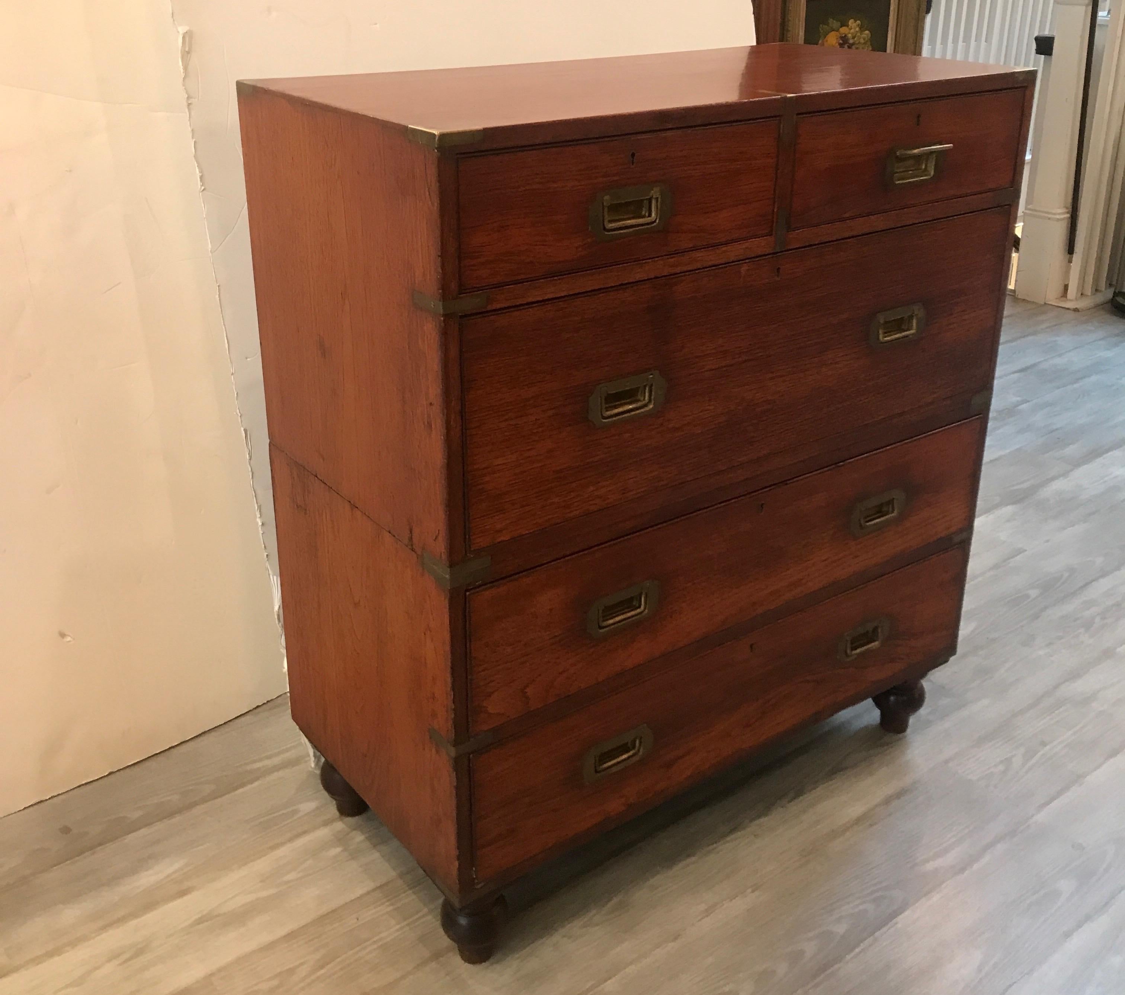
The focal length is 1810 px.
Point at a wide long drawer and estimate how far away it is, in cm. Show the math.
Pixel: (718, 369)
Edge pixels: (466, 446), (1001, 284)
Size in pixels = sqrt((1001 - 466)^2 + (446 - 284)^2) = 559 px
Real size ≈ 77.0 cm
Depth = focal length * real size / size in pixels = 1810 * 77.0 / 559 = 249.3 cm
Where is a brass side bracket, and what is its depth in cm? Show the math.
Pixel: (450, 304)
Edge pixels: (414, 304), (487, 303)
Size in pixels = sqrt((487 - 414)^2 + (304 - 303)^2) = 73 px
Real size ≈ 8.9 cm
Depth = focal length * real size / size in pixels = 1810 * 8.9 / 73 = 220.7 cm
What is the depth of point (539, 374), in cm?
230.5
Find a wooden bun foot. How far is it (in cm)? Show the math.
Pixel: (474, 928)
Edge pixels: (452, 940), (506, 907)
Size in pixels = sqrt((506 - 452)^2 + (940 - 907)^2) = 63 px
Real size ≈ 9.1 cm
Depth = focal length * real size / size in pixels = 1810 * 9.1 / 63 = 261.4 cm
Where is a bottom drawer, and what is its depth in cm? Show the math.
Pixel: (708, 712)
Edge pixels: (475, 826), (961, 586)
Size in pixels = sqrt((961 - 475)^2 + (826 - 586)^2) = 542 px
Real size ≈ 81.9 cm
Depth = focal length * real size / size in pixels = 1810 * 81.9 / 542 = 273.5 cm
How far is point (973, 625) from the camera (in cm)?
349.4
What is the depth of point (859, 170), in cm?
253.2
